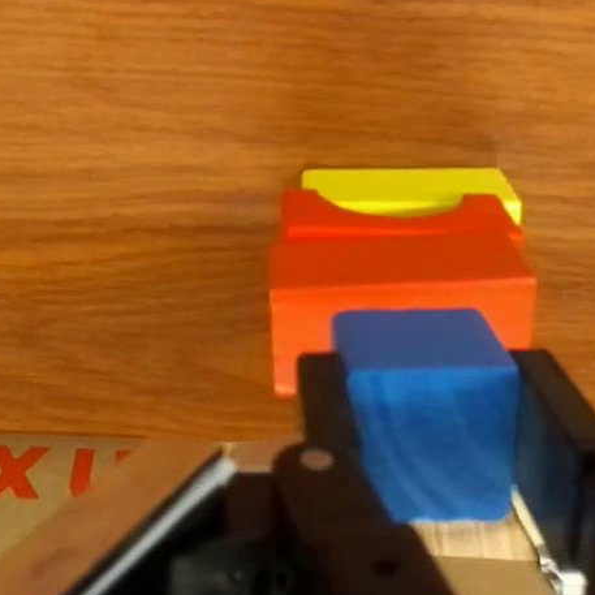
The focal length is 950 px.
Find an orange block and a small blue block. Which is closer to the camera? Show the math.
Orange block: pixel (313, 220), depth ≈ 25.7 cm
Small blue block: pixel (428, 363), depth ≈ 16.2 cm
Compare the depths: 16.2 < 25.7
Closer: small blue block
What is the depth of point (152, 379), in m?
0.327
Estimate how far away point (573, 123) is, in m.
0.288
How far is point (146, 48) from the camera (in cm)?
27.5
